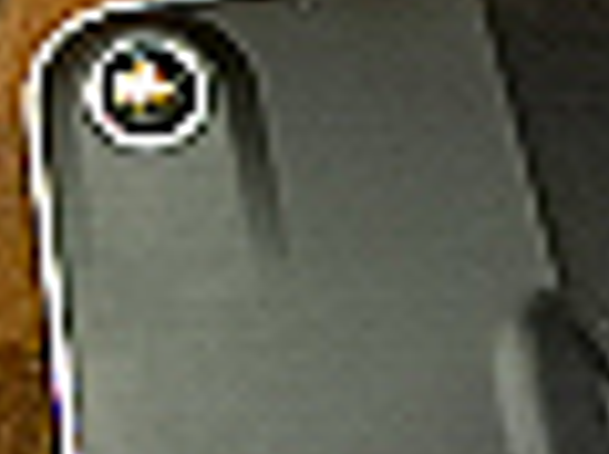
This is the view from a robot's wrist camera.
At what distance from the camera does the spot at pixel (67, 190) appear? 440 millimetres.
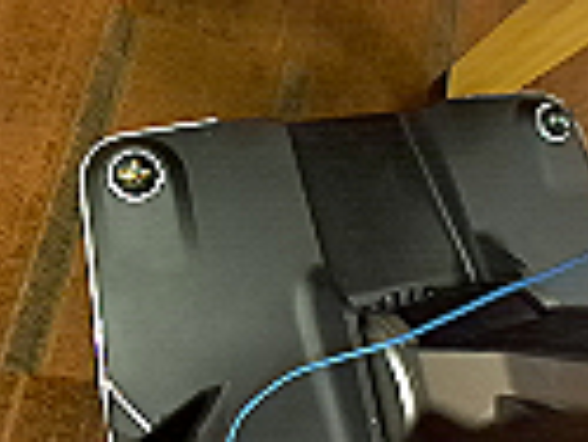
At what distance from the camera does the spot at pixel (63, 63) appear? 707 millimetres.
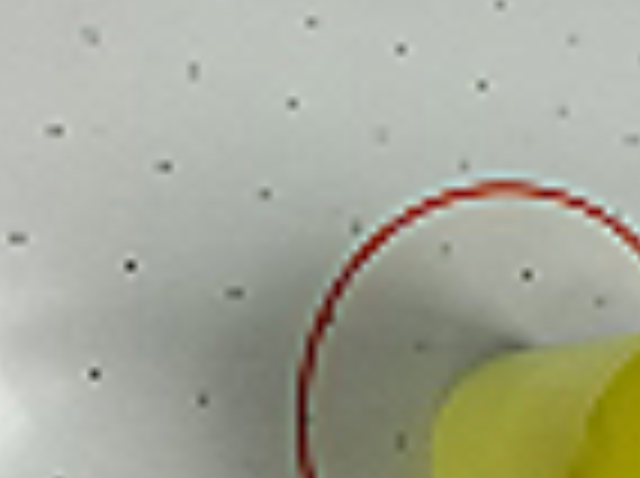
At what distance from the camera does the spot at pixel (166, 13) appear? 219 millimetres.
